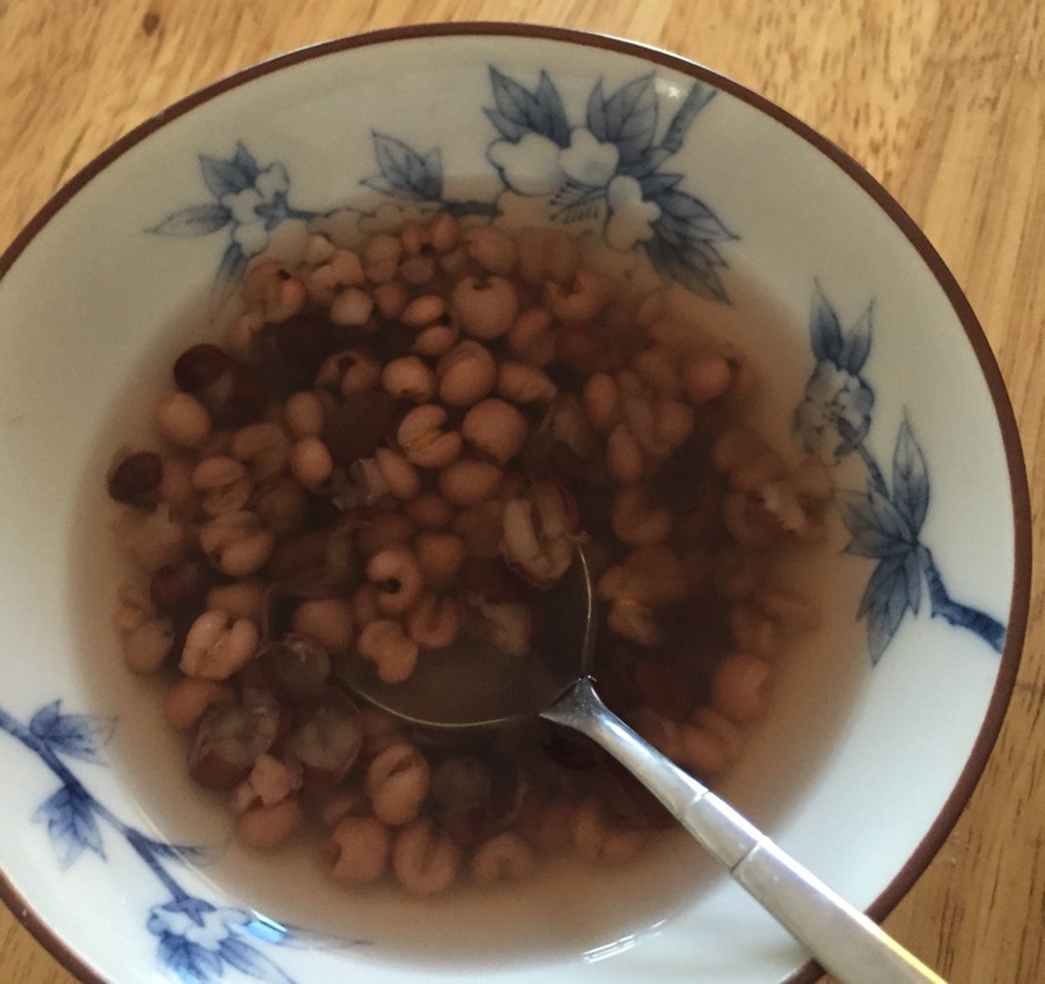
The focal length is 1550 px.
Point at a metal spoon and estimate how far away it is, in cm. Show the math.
Pixel: (673, 786)
Edges: (347, 665), (941, 983)
Size in pixels = √((941 - 347)² + (983 - 665)²) = 674 px
True size ≈ 10.7 cm
Depth = focal length × true size / size in pixels = 1550 × 10.7 / 674 = 24.6 cm
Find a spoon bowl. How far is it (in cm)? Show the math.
Pixel: (491, 671)
Edges: (382, 710), (597, 623)
Size in pixels = √((597 - 382)² + (710 - 623)²) = 232 px
True size ≈ 4.1 cm
Depth = focal length × true size / size in pixels = 1550 × 4.1 / 232 = 27.4 cm
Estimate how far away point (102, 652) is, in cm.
26.1
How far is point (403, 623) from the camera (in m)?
0.269
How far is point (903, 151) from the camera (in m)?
0.268
